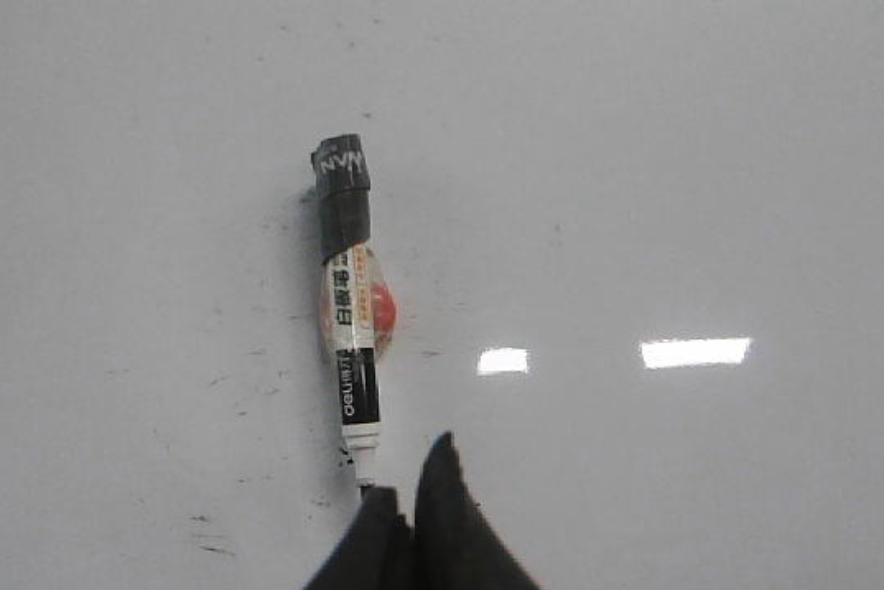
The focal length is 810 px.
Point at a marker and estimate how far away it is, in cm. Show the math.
Pixel: (359, 309)
Edge pixels: (323, 140), (380, 425)
Apparent span = sqrt((380 - 323)^2 + (425 - 140)^2) = 291 px
Physical span ≈ 10.7 cm
Depth = focal length * physical span / apparent span = 810 * 10.7 / 291 = 29.8 cm
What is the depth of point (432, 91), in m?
0.35
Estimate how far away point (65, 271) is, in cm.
34.8
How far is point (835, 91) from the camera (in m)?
0.34
